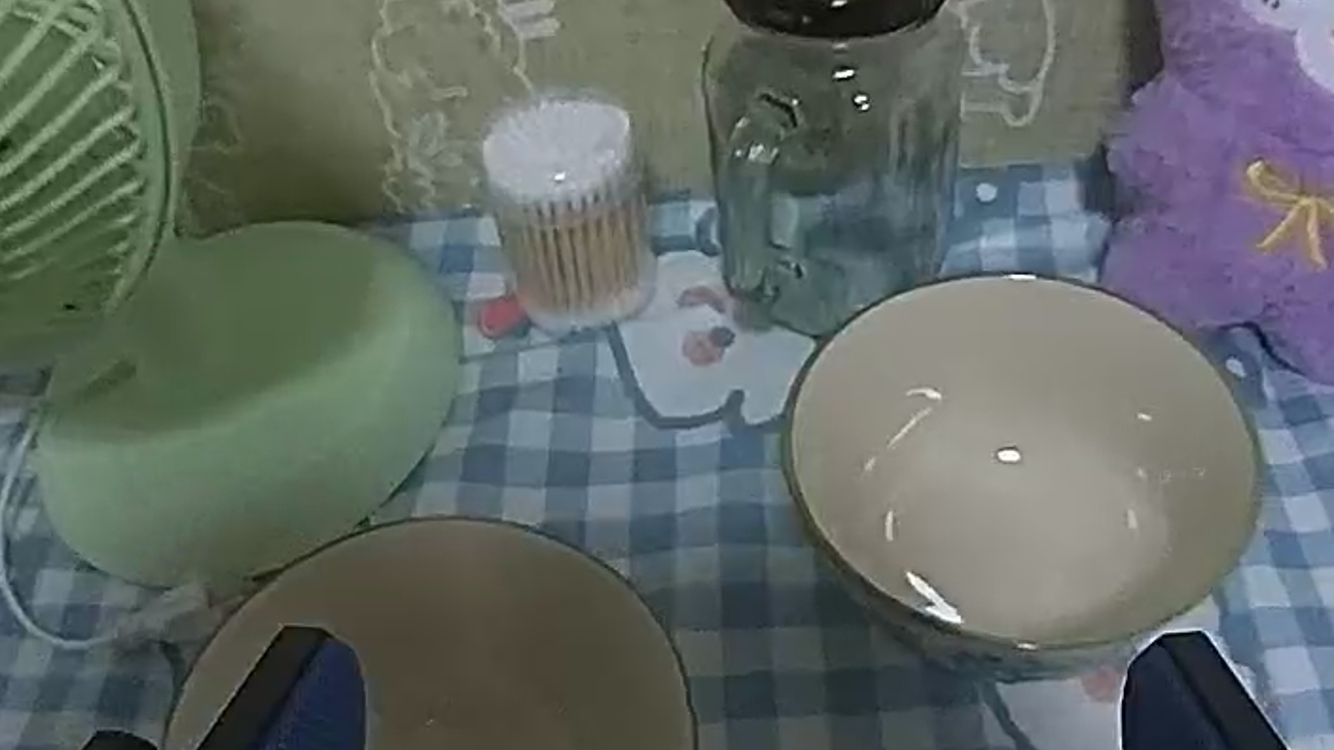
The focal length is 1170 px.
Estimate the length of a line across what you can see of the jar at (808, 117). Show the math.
Real span ≈ 7.9 cm
Opposite edges: (707, 117), (957, 117)
Span in pixels = 957 - 707 = 250 px
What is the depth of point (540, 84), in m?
0.44
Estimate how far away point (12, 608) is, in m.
0.34
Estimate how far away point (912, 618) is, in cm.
26.2
